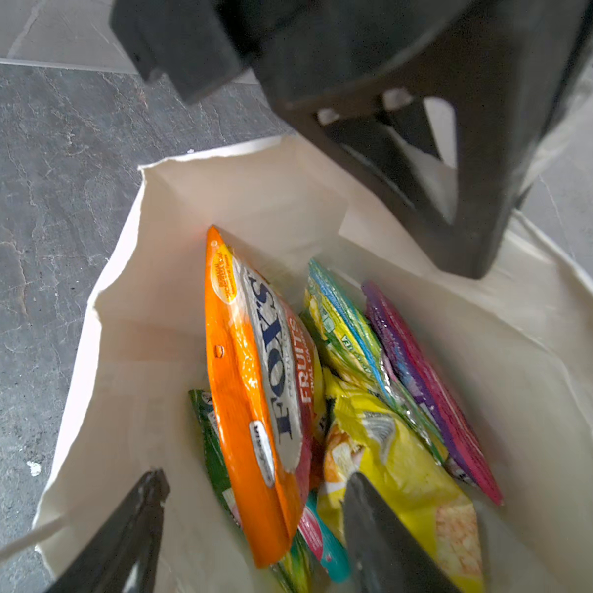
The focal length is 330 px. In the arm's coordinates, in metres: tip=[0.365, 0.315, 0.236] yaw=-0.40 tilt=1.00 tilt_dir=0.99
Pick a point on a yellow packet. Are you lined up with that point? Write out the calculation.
Yellow packet: at (372, 445)
Going straight down, the gripper lands at: (255, 486)
Error right in the picture: about 0.062 m
Error up in the picture: about 0.017 m
Picture right, in the arm's axes = (cos(yaw), sin(yaw)) = (cos(-0.40), sin(-0.40)) = (0.921, -0.389)
Picture up, in the arm's axes = (-sin(yaw), cos(yaw)) = (0.389, 0.921)
Move = error right * picture right + error up * picture up = 0.062 * (0.921, -0.389) + 0.017 * (0.389, 0.921) = (0.064, -0.008) m
New position = tip + move = (0.365, 0.315) + (0.064, -0.008) = (0.429, 0.307) m
Distance to move = sqrt(0.064^2 + (-0.008)^2) = 0.064 m
Lined up (within 0.02 m)? 0.064 >= 0.02, so no
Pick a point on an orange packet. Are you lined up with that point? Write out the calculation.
Orange packet: at (261, 349)
Going straight down, the gripper lands at: (255, 486)
Error right in the picture: about 0.002 m
Error up in the picture: about 0.042 m
Picture right, in the arm's axes = (cos(yaw), sin(yaw)) = (cos(-0.40), sin(-0.40)) = (0.921, -0.389)
Picture up, in the arm's axes = (-sin(yaw), cos(yaw)) = (0.389, 0.921)
Move = error right * picture right + error up * picture up = 0.002 * (0.921, -0.389) + 0.042 * (0.389, 0.921) = (0.018, 0.038) m
New position = tip + move = (0.365, 0.315) + (0.018, 0.038) = (0.383, 0.353) m
Distance to move = sqrt(0.018^2 + 0.038^2) = 0.042 m
Lined up (within 0.02 m)? 0.042 >= 0.02, so no
